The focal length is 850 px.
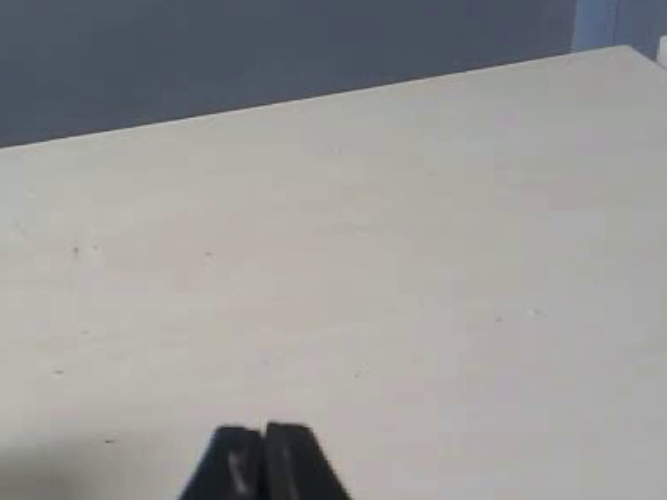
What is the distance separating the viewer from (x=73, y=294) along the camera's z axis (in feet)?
1.540

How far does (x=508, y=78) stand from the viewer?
0.673m

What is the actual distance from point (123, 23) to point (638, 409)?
2.015ft

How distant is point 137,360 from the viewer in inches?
16.47

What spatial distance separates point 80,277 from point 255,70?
1.418ft

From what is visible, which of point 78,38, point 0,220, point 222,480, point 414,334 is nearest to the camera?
point 222,480

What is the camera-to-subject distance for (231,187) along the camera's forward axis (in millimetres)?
562

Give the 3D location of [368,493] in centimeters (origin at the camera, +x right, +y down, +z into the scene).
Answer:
(1.4, 9.7, 34.0)

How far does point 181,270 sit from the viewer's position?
0.484 metres

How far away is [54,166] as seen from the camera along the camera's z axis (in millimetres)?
609

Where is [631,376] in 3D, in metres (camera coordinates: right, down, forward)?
(0.130, 0.056, 0.387)

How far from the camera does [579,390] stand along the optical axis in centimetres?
38.2

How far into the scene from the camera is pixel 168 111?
863mm

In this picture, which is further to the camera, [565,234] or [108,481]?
[565,234]

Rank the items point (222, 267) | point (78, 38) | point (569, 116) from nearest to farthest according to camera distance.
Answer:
point (222, 267) → point (569, 116) → point (78, 38)

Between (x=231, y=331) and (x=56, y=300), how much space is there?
109 millimetres

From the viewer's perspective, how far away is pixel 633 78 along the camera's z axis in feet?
2.144

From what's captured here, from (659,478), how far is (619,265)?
0.472 feet

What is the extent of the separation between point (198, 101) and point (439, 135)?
1.135 ft

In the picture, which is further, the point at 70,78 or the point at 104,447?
the point at 70,78

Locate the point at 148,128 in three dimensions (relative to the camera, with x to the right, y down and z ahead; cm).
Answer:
(-14.3, -9.4, 65.3)

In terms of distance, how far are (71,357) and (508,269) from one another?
23.2 centimetres

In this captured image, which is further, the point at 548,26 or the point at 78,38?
the point at 548,26
